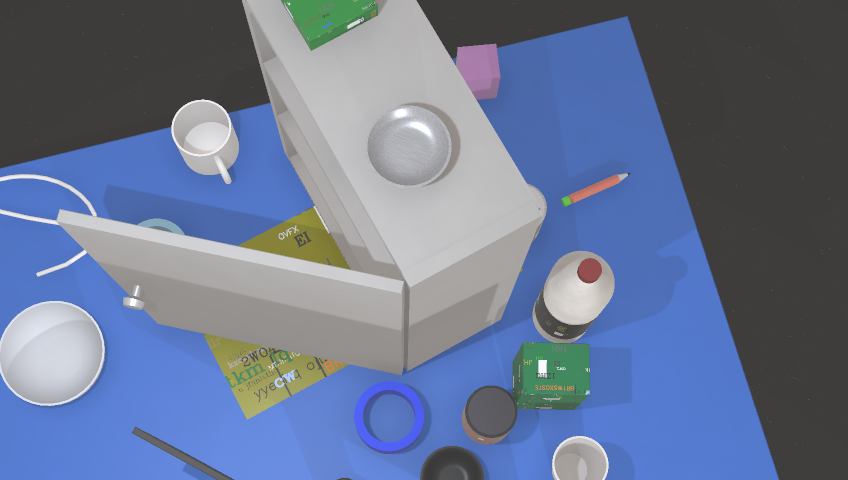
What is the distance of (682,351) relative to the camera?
1.956 m

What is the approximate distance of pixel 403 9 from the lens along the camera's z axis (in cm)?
143.8

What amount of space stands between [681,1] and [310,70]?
1.594 meters

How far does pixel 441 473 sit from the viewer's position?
6.239 ft

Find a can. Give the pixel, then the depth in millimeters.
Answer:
(489,414), 1818 millimeters

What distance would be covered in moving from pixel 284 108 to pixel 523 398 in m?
0.525

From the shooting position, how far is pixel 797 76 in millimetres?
2781

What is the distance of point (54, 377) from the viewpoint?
1.926 metres

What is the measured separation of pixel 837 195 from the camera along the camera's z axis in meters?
2.717

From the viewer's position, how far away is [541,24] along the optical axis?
9.187ft

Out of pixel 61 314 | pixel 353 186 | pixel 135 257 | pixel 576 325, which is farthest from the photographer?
pixel 61 314

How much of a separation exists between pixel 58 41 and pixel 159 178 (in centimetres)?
91.0

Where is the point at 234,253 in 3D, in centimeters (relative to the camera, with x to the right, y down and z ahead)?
(-20.0, 1.4, 136.7)

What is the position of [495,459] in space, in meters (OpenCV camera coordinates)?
(0.105, 0.324, 1.912)

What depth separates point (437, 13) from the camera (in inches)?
110.33

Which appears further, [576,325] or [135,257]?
[576,325]

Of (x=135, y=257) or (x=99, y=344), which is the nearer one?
(x=135, y=257)

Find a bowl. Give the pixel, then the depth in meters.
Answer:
(408,146), 1.395 meters

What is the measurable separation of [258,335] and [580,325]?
457 mm
